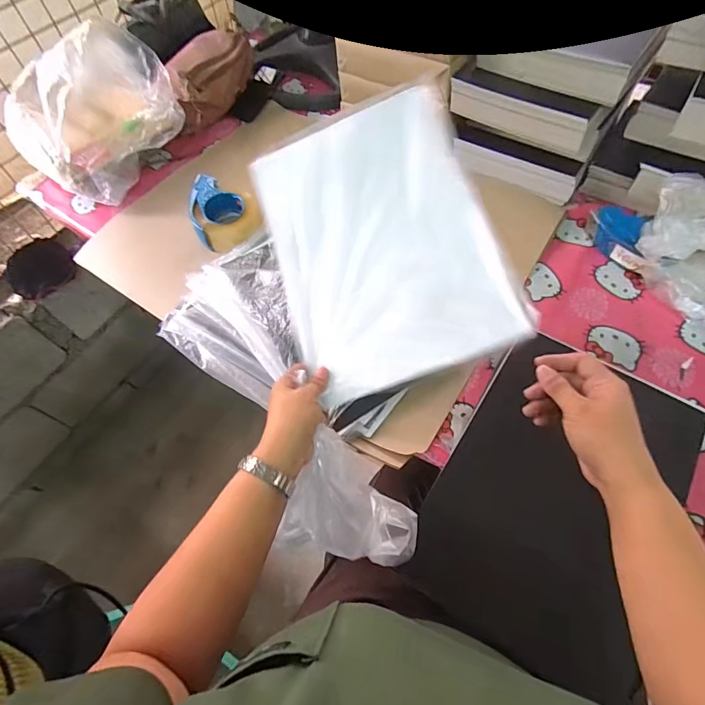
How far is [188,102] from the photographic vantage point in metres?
0.89

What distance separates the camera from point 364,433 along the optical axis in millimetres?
569

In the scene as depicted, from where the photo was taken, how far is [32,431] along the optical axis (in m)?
1.16

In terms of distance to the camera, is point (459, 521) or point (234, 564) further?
point (459, 521)

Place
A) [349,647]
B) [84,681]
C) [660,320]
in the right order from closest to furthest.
1. [349,647]
2. [84,681]
3. [660,320]

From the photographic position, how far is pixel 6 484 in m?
1.17

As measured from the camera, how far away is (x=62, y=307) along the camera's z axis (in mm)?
1073

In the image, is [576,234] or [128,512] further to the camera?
[128,512]

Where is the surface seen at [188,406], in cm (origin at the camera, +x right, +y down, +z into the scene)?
(-49.0, 16.1, 122.4)

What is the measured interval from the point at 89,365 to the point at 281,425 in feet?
3.47

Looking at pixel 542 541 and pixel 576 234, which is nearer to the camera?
pixel 542 541

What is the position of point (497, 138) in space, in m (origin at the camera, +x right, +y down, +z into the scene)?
(0.274, -0.405, 0.771)

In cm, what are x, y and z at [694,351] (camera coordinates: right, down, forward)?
(51.8, -0.1, 61.9)

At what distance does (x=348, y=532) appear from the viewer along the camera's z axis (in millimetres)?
444

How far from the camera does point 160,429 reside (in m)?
1.19

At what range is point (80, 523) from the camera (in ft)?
3.79

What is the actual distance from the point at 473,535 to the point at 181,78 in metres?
1.02

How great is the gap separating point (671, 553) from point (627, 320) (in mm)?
459

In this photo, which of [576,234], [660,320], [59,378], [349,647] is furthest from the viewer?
[59,378]

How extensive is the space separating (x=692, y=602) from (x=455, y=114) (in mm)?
803

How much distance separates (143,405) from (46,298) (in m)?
0.50

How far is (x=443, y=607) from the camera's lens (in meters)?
0.51

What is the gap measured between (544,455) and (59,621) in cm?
61.4
